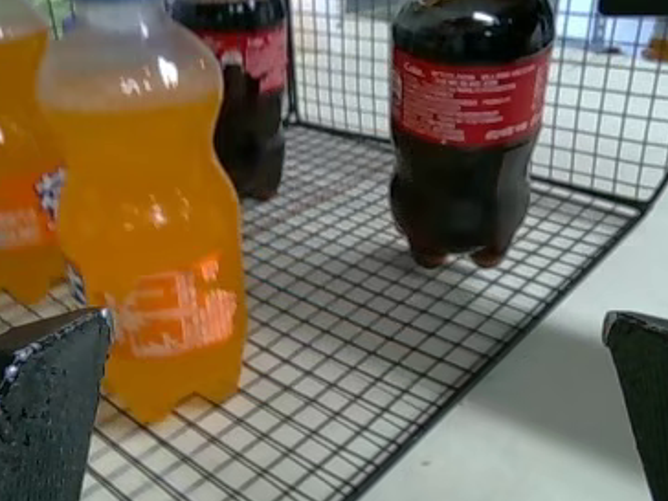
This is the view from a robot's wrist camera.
How distant is point <560, 342> from point <270, 162>?
[a] 17.5 centimetres [b] 4.9 centimetres [c] 33.2 centimetres [d] 9.3 centimetres
a
Point <276, 8> to point <382, 428>, how far?
[a] 45.9 centimetres [b] 22.0 centimetres
b
Camera distance of point <221, 470>?
[a] 42.8 centimetres [b] 24.6 centimetres
b
Which has the larger depth value, point <351, 355> or point <276, 8>?
[a] point <276, 8> [b] point <351, 355>
a
